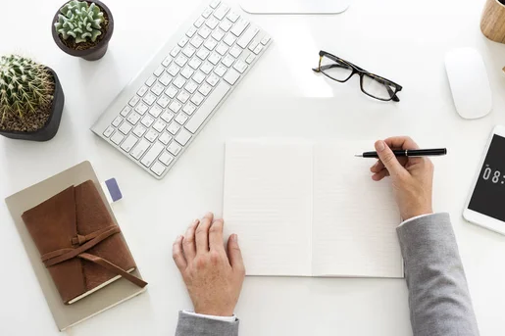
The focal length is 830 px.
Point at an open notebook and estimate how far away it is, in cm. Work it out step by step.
Location: (311, 210)
Edges: (225, 174), (399, 247)
Apparent size = √((399 - 225)² + (247 - 174)²) = 189 px
Physical size ≈ 28.6 cm
Distance from the camera = focal length · physical size / apparent size = 830 · 28.6 / 189 = 125.6 cm
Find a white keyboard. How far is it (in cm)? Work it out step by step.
Location: (182, 87)
Edges: (122, 152), (245, 19)
Apparent size = √((245 - 122)² + (152 - 19)²) = 181 px
Physical size ≈ 28.5 cm
Distance from the camera = focal length · physical size / apparent size = 830 · 28.5 / 181 = 130.7 cm
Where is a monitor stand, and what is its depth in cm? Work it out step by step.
Location: (294, 2)
Edges: (239, 1), (348, 2)
Apparent size = √((348 - 239)² + (2 - 1)²) = 109 px
Physical size ≈ 17.8 cm
Distance from the camera = focal length · physical size / apparent size = 830 · 17.8 / 109 = 135.5 cm
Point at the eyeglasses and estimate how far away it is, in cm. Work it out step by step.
Location: (366, 77)
Edges: (319, 60), (399, 99)
Apparent size = √((399 - 319)² + (99 - 60)²) = 89 px
Physical size ≈ 14.2 cm
Distance from the camera = focal length · physical size / apparent size = 830 · 14.2 / 89 = 132.4 cm
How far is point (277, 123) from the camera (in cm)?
130.3
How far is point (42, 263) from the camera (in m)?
1.234
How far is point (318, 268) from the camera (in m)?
1.233
